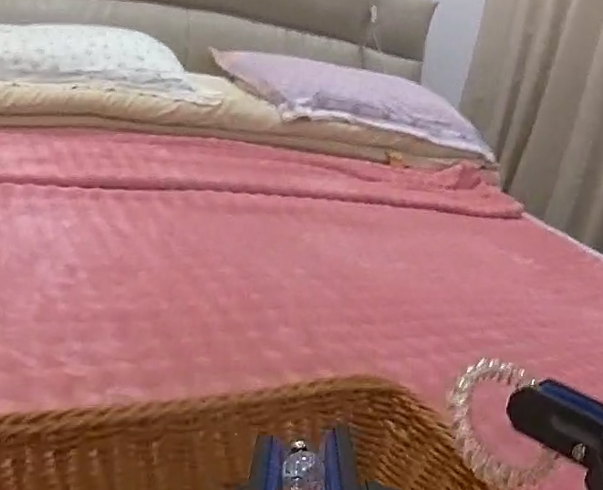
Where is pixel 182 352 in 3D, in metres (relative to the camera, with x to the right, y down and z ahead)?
(-0.099, 0.088, 0.453)

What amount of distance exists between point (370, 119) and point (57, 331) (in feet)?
3.518

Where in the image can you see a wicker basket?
(88, 482)

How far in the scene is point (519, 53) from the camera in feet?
7.174

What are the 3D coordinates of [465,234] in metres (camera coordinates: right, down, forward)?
(0.319, -0.023, 1.063)

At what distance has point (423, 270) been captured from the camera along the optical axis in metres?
0.799

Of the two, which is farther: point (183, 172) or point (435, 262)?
point (183, 172)

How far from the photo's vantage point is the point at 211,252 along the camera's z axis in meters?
0.671

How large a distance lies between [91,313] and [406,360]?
0.300 metres

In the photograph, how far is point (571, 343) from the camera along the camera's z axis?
0.671m

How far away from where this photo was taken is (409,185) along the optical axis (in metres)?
1.320

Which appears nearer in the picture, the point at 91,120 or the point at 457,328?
the point at 457,328

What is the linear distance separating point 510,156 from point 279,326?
201.7cm

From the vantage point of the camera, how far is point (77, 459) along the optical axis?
255 mm

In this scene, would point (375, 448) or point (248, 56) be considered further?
point (248, 56)

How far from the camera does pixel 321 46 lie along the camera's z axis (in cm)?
182.3

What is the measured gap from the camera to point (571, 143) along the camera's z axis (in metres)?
1.932

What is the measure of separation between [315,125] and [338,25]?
75.8cm
